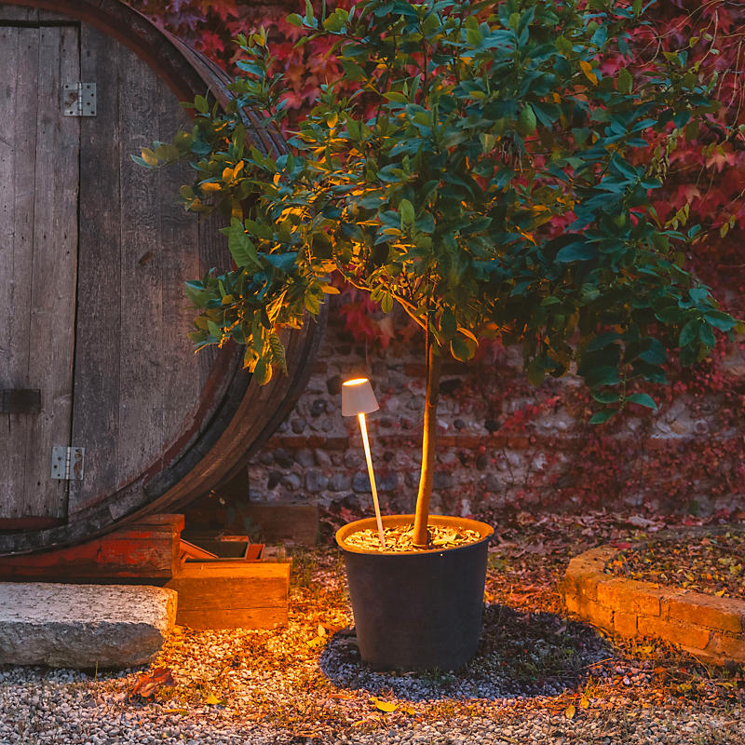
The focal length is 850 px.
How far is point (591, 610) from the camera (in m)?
2.970
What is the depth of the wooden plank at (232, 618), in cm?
292.6
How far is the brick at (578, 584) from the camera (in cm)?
302.1
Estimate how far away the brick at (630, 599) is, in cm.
282.6
